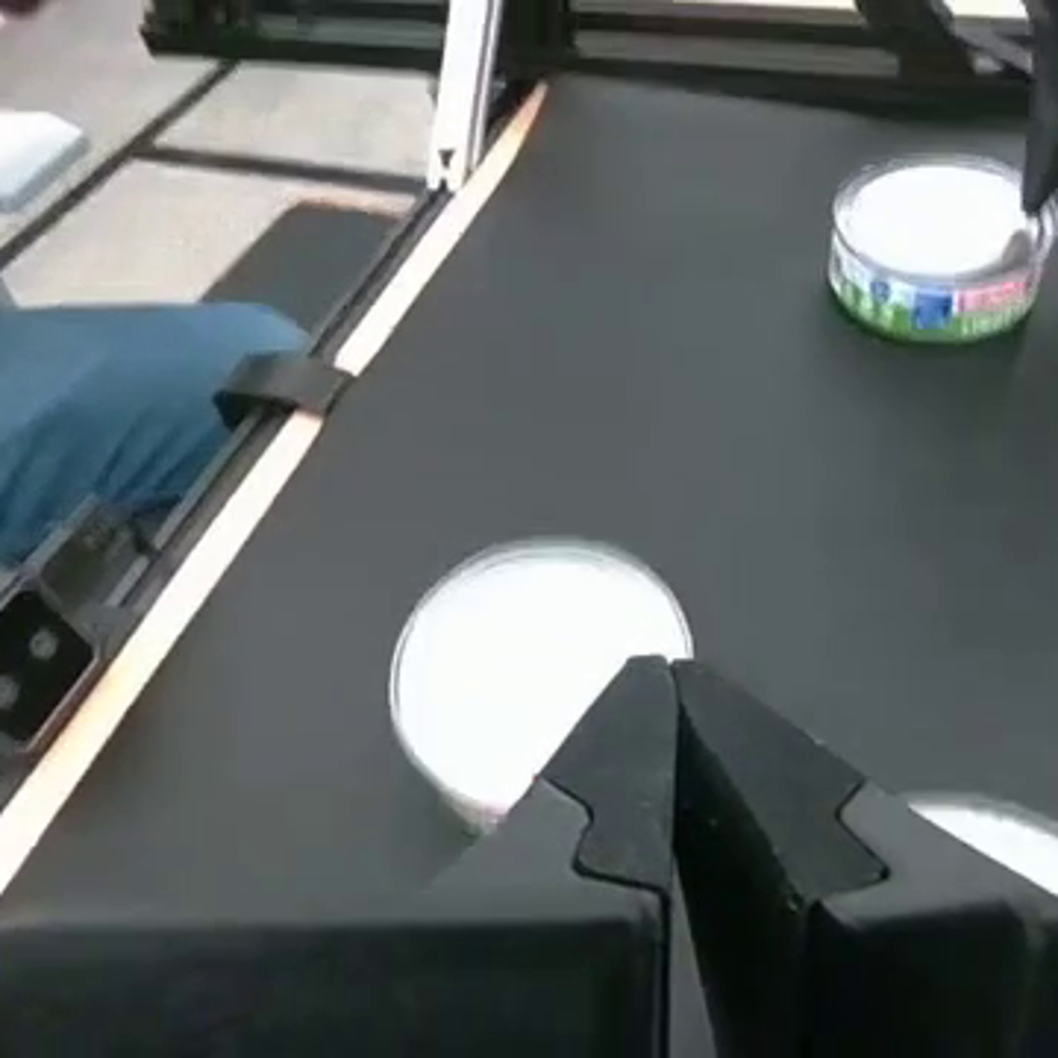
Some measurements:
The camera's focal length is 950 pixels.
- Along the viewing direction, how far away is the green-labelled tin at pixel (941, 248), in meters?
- Somewhere near 0.37 m.
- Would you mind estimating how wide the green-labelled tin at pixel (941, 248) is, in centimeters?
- Just about 8 cm.
